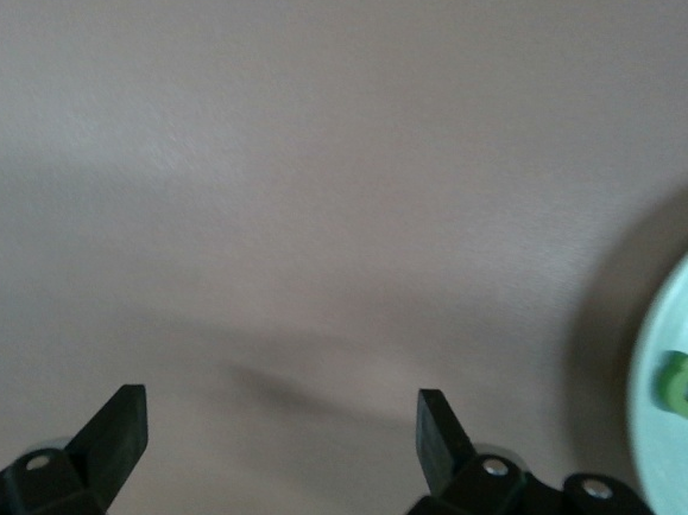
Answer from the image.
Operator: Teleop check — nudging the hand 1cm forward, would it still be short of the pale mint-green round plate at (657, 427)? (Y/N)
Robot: Y
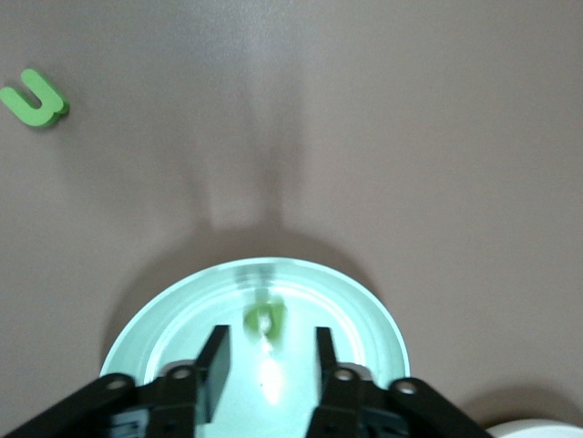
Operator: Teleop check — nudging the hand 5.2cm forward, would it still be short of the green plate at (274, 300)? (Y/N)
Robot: Y
